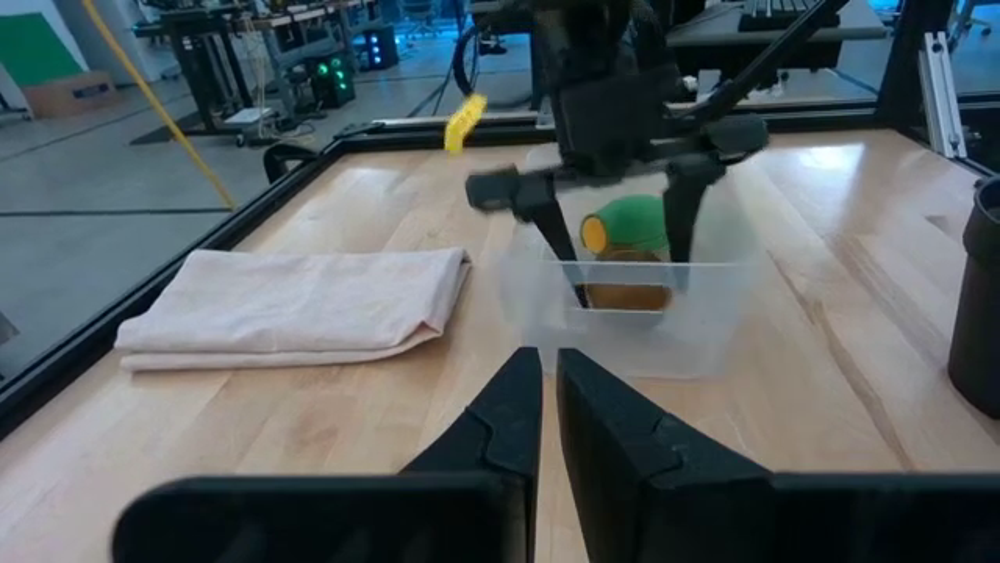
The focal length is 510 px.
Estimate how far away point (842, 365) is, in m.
0.288
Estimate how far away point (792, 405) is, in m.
0.266
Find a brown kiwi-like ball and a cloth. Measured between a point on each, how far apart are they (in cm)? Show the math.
Brown kiwi-like ball: pixel (627, 297), depth ~ 26.6 cm
Cloth: pixel (252, 310), depth ~ 36.4 cm
Difference in the image plane ~ 24.7 cm
Depth difference = 36.4 - 26.6 = 9.8 cm
Distance = sqrt(difference in the image plane**2 + depth difference**2) = sqrt(24.7**2 + 9.8**2) = 26.6 cm
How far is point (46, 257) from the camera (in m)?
2.381
